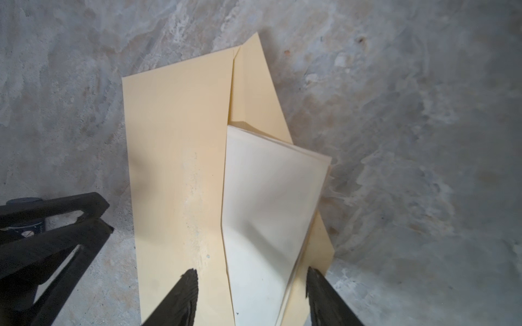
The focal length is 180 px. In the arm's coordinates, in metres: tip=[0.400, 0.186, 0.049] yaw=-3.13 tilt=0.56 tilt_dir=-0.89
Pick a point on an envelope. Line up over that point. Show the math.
Envelope: at (183, 100)
Spot straight below the gripper: (262, 259)
Offset right in the picture ~ -0.062 m
Offset up in the picture ~ 0.101 m
Picture right, in the arm's axes = (cos(yaw), sin(yaw)) = (cos(-3.13), sin(-3.13)) = (-1.000, -0.012)
Picture up, in the arm's axes = (-sin(yaw), cos(yaw)) = (0.012, -1.000)
Move = offset right * picture right + offset up * picture up = -0.062 * (-1.000, -0.012) + 0.101 * (0.012, -1.000) = (0.063, -0.100) m
New position = tip + move = (0.400, 0.186) + (0.063, -0.100) = (0.463, 0.086) m
Distance to move = sqrt(0.063**2 + (-0.100)**2) = 0.118 m
Already lined up (within 0.02 m)? 0.118 >= 0.02, so no
